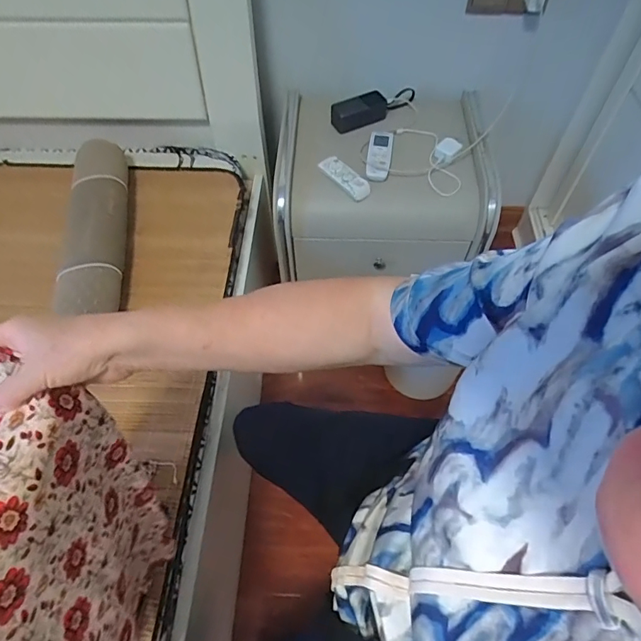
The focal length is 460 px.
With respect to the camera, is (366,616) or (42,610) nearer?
(42,610)

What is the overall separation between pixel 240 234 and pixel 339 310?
75.7 cm

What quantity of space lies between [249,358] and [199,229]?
72.4 cm

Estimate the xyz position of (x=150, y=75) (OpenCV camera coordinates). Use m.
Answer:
(-0.411, -0.590, 1.102)

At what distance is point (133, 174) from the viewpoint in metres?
1.103

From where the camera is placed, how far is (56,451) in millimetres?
351

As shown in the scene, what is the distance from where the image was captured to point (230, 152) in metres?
1.169

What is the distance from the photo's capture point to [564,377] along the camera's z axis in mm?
252

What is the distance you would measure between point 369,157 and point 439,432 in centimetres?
85.1

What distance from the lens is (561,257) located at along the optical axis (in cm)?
26.2

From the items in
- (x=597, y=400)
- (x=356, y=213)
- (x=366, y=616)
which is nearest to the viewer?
(x=597, y=400)

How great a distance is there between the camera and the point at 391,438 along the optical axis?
72.4 cm

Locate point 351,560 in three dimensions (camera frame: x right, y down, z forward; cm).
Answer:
(3.0, 23.1, 43.9)

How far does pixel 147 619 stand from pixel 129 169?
954 mm

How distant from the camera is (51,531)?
34.4cm

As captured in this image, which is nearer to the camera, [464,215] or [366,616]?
[366,616]

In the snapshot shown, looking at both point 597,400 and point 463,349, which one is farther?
point 463,349

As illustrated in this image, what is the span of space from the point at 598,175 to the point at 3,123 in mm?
1564

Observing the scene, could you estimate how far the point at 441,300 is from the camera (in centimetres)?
33.6

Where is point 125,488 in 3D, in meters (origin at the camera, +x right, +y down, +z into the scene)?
(-0.196, 0.169, 0.459)

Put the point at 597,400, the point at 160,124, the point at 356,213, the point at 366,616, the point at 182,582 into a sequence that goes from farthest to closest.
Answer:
1. the point at 160,124
2. the point at 356,213
3. the point at 182,582
4. the point at 366,616
5. the point at 597,400

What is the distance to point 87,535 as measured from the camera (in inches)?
15.21

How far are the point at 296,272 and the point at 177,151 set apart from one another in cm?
43.4
